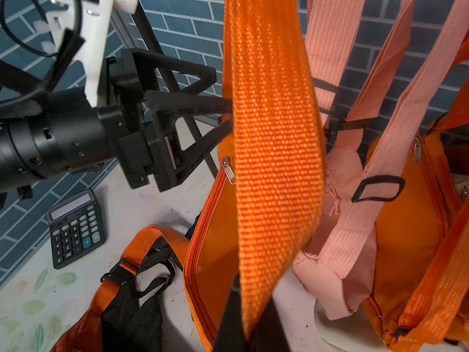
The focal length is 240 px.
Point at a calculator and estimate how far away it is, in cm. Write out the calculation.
Location: (75, 218)
Edge pixels: (59, 202), (86, 254)
Apparent span = √((86 - 59)² + (254 - 202)²) = 59 px
Physical span ≈ 14.8 cm
Distance from the camera = focal length × physical span / apparent span = 240 × 14.8 / 59 = 60.2 cm
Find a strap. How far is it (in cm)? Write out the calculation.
Location: (280, 141)
Edge pixels: (234, 127), (319, 121)
Apparent span = √((319 - 234)² + (127 - 121)²) = 85 px
Physical span ≈ 2.8 cm
Distance from the camera = focal length × physical span / apparent span = 240 × 2.8 / 85 = 7.9 cm
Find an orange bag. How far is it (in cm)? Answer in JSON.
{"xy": [468, 283], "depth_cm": 19.7}
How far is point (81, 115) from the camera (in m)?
0.159
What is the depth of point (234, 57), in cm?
8.0
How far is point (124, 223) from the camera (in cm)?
60.2
